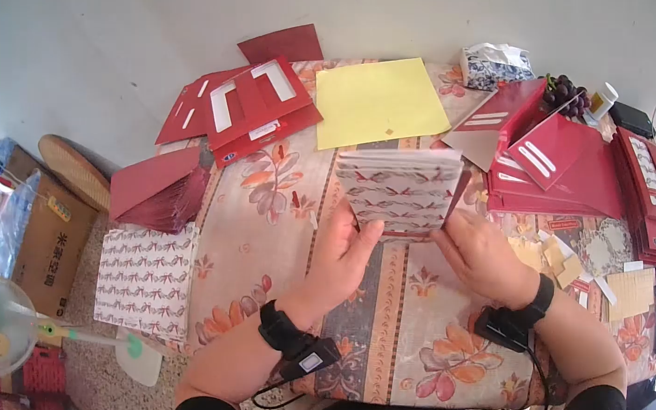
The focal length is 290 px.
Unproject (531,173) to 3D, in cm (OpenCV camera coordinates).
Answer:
(29.4, -5.2, 34.0)

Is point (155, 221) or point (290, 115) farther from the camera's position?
point (290, 115)

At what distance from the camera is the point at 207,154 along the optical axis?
0.498 m

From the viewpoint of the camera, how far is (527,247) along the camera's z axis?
0.308m

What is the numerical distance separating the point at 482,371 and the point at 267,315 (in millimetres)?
265

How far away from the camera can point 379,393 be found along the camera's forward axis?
282 mm

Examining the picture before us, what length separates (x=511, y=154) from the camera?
0.365m

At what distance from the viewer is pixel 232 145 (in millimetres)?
476

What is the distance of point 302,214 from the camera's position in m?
0.401

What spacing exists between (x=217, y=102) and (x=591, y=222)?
70.6 cm

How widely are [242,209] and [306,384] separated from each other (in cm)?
26.7

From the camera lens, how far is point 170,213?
36.8 centimetres

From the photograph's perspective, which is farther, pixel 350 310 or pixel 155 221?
pixel 155 221

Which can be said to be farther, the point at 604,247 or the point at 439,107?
the point at 439,107

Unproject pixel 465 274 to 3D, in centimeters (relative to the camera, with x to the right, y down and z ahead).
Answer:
(13.6, 6.7, 25.4)

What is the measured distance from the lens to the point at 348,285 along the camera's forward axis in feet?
0.909

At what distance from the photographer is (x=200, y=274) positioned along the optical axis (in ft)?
1.284

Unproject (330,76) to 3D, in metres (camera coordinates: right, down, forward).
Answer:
(0.001, -0.252, 0.523)

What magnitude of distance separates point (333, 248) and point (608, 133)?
594 mm

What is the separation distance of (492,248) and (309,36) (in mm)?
508

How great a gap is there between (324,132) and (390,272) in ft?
0.799
